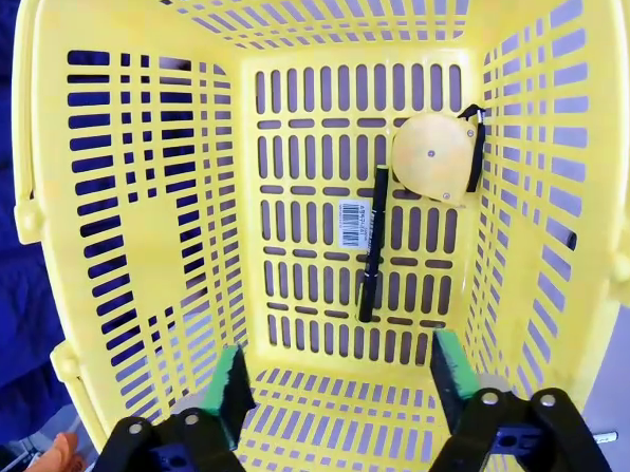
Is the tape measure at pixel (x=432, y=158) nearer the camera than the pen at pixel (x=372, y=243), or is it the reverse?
tape measure
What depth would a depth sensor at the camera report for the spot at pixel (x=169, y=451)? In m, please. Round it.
0.09
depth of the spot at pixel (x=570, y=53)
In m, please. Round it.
0.11
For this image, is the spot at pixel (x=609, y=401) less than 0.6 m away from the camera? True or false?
true
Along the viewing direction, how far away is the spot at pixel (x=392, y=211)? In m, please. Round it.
0.29
